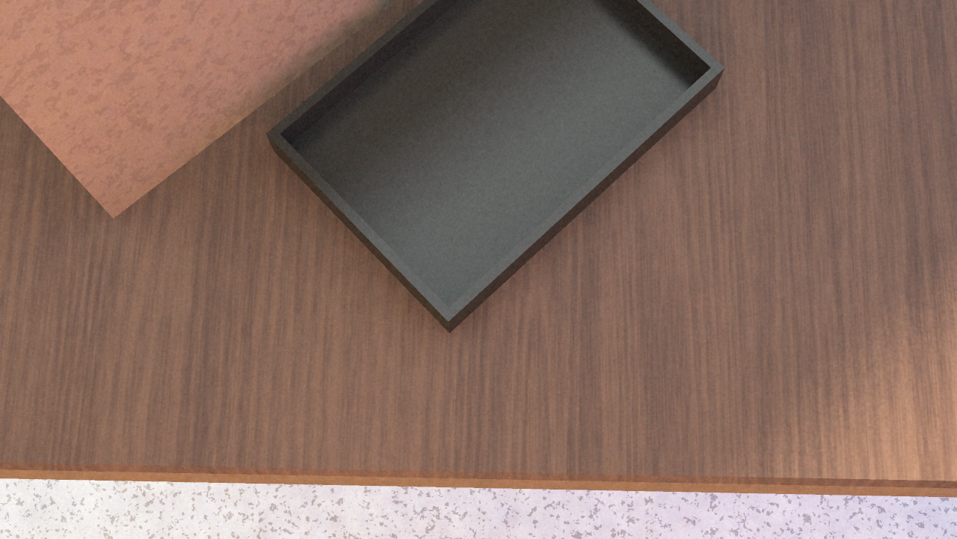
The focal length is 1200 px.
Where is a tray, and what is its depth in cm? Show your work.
Pixel: (489, 132)
Edge pixels: (409, 12), (587, 205)
Size in pixels = √((587 - 409)² + (205 - 12)²) = 263 px
Actual size ≈ 8.6 cm
Depth = focal length · actual size / size in pixels = 1200 · 8.6 / 263 = 39.2 cm
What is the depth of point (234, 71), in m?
0.369
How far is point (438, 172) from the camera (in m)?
0.389
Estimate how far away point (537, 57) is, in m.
0.400
